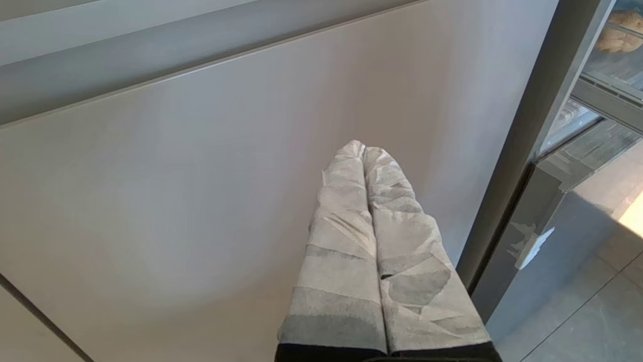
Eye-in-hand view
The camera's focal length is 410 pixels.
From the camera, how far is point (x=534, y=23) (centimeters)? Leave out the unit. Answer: 42.5
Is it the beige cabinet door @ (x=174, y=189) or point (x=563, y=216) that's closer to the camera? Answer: beige cabinet door @ (x=174, y=189)
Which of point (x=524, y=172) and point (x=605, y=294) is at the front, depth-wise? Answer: point (x=524, y=172)
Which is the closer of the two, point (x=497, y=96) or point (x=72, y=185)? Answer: point (x=72, y=185)
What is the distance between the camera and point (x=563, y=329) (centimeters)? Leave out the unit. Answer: 122.9
